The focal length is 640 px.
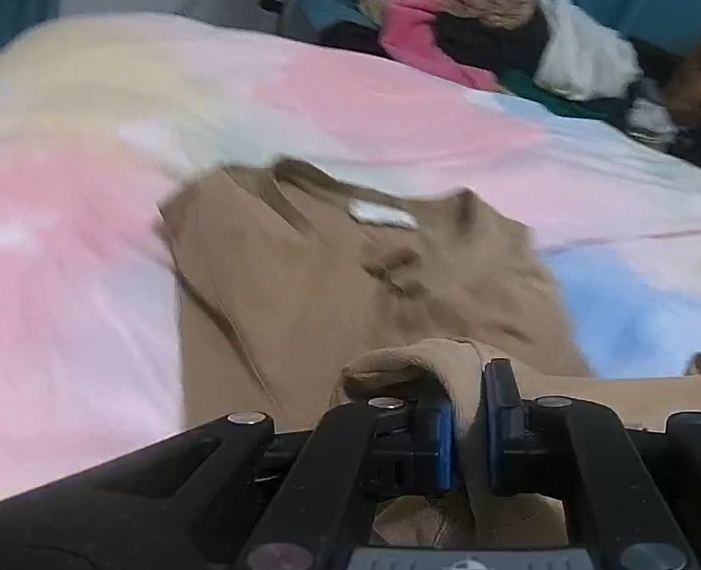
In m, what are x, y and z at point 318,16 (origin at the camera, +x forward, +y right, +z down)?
(1.484, -0.095, -0.658)

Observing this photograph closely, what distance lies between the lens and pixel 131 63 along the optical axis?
630mm

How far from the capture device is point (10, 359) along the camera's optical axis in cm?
36.4

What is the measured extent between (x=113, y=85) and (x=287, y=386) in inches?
14.87

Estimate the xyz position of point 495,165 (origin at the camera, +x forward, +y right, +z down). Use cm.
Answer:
(71.9, 16.8, -13.9)

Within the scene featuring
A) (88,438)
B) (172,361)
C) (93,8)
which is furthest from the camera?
(93,8)

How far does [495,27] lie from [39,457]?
1370mm

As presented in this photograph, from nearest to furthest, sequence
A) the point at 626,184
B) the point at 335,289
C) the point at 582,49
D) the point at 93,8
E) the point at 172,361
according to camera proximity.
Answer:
1. the point at 172,361
2. the point at 335,289
3. the point at 626,184
4. the point at 582,49
5. the point at 93,8

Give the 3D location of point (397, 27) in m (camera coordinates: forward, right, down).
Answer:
(1.436, 0.100, -0.613)

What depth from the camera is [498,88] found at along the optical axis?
137.9cm

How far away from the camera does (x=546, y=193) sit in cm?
71.7

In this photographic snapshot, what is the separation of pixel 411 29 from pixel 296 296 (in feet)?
3.785

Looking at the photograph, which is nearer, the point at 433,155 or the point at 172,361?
the point at 172,361

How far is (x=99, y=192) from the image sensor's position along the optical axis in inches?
19.50

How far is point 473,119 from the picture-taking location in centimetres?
78.1

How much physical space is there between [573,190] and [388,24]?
88.8 centimetres

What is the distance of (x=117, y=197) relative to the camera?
49.9cm

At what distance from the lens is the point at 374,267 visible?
521 millimetres

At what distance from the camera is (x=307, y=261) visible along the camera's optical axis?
1.657 feet

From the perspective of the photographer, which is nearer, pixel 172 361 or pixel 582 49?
pixel 172 361

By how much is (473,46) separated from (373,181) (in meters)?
0.928

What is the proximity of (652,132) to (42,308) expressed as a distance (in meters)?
1.575

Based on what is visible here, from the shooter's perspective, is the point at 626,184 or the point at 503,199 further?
the point at 626,184
